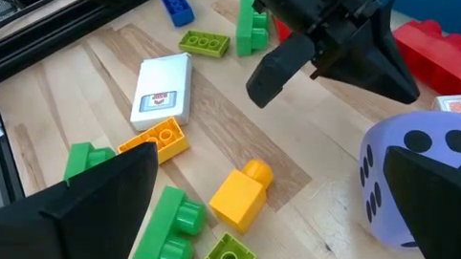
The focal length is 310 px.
Should you shift left or right to be lined up with the purple die at (444,135)? -> right
By how much, and which way, is the green brick at (163,253) off to the side of the gripper? A rough figure will do. -> left by 0.07 metres
In the end effector's frame, what's the up/down move from the current aim to the green brick at (163,253)? A rough figure will do. -> down by 0.14 metres
What's the remaining forward stroke to the green brick at (163,253)? A rough figure will do. -> 0.09 metres
how far ahead along the gripper direction is the purple die at (444,135)
A rough figure will do. -> 0.09 metres
